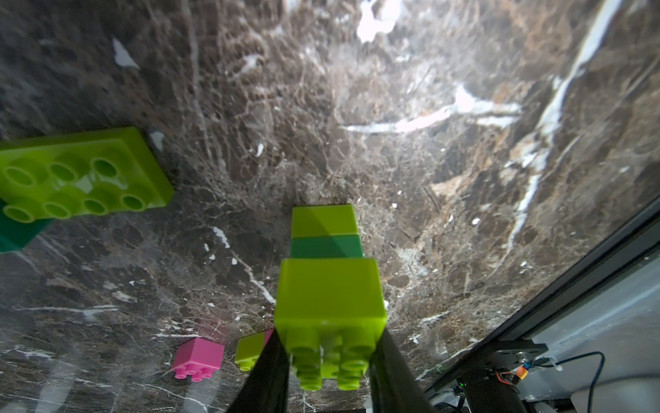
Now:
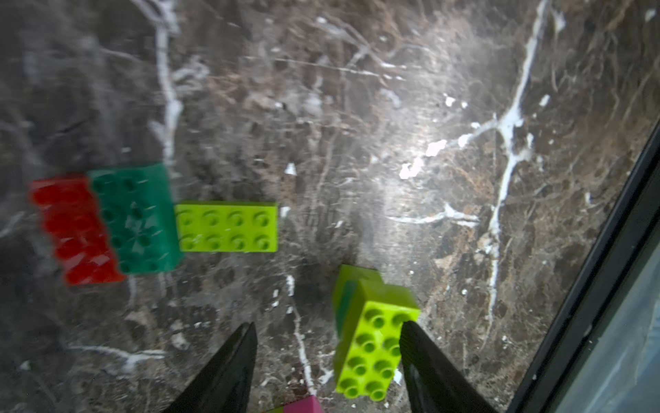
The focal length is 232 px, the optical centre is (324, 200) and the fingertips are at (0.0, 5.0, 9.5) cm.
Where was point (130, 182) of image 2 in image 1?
out of view
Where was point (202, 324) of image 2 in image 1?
[137, 281]
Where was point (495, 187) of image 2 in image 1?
[576, 33]
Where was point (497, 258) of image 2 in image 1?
[540, 172]
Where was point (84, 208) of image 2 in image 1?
out of view
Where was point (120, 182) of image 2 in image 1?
out of view
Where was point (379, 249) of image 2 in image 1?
[338, 180]
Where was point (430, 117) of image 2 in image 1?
out of view
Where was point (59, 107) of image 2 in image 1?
out of view
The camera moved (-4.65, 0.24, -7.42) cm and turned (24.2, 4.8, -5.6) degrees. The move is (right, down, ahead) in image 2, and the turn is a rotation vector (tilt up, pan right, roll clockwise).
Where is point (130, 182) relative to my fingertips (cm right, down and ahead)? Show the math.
Match in image 1: out of view, so can't triangulate
Estimated depth ≈ 13.2 cm
Right of the camera = (x − centre x) × depth / focal length = (130 − 324) × 13.2 / 232 = -11.0 cm
Down from the camera = (y − centre y) × depth / focal length = (182 − 200) × 13.2 / 232 = -1.0 cm
Offset = (right, down, depth) − fingertips = (-11.0, -1.0, 13.2) − (0.0, 5.0, 9.5) = (-11.0, -6.0, 3.7) cm
Between the fingers? no
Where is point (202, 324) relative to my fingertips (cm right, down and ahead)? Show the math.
Match in image 1: (137, 281)
Lens distortion: small
With the camera's turn undone = (137, 281) rotated by (-24.2, -4.8, 5.6) degrees = (23, 405)
Disparity in x = 23 − 202 = -179 px
Pixels from centre = 23 − 324 = -301 px
Depth = (focal length × move right − pixels from centre × move ahead) / disparity = (232 × (-4.65) − (-301) × (-7.42)) / (-179) = (-1078.8 − 2233.42) / (-179) = -3312.22 / (-179) = 18.5 cm
Right of the camera ≈ -9.7 cm
Down from the camera ≈ 9.2 cm
Offset = (right, down, depth) − fingertips = (-9.7, 9.2, 18.5) − (0.0, 5.0, 9.5) = (-9.7, 4.2, 9.0) cm
Between the fingers? no
